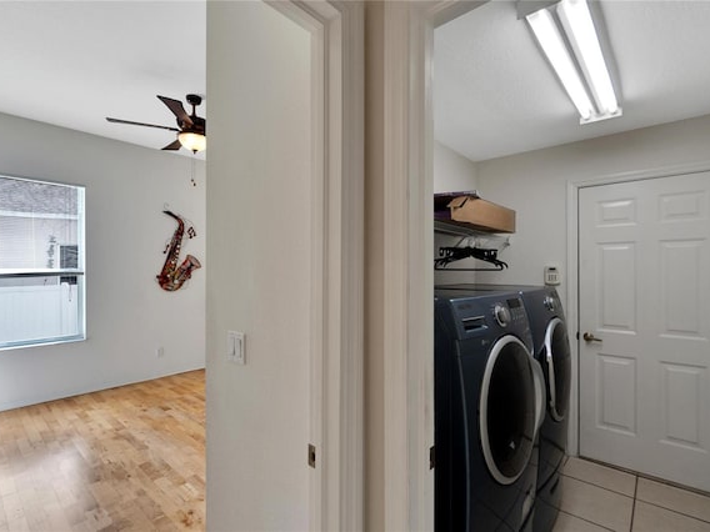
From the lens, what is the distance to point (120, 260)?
3.97m

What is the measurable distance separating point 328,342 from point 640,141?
2766 millimetres

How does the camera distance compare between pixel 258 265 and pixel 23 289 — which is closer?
pixel 258 265

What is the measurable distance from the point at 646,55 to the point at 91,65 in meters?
3.20

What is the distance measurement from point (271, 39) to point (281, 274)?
733 mm

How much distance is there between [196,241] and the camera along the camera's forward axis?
460cm

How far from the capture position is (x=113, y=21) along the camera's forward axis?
2.02 m

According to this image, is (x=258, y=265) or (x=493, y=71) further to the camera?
(x=493, y=71)

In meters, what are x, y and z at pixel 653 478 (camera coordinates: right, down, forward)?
(2.00, 1.43, 2.39)

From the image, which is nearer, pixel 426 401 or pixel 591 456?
pixel 426 401

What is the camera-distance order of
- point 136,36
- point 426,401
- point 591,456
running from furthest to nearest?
point 591,456 > point 136,36 > point 426,401

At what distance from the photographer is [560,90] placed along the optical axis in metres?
1.95

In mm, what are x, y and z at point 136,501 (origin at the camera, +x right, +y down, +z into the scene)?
(-1222, 1323, 2066)

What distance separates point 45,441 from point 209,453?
2.33 meters

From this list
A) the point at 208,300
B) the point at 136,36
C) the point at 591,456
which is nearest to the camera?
the point at 208,300

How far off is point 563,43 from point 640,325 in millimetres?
1983

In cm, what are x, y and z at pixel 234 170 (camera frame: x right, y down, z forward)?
(-42, -33, 128)

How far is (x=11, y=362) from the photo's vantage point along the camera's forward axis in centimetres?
336

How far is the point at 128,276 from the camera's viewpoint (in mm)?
4030

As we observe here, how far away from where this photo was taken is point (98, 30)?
6.86ft

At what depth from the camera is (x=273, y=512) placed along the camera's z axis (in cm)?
112

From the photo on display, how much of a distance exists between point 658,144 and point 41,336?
5.41m

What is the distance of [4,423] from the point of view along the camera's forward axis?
3.07 meters
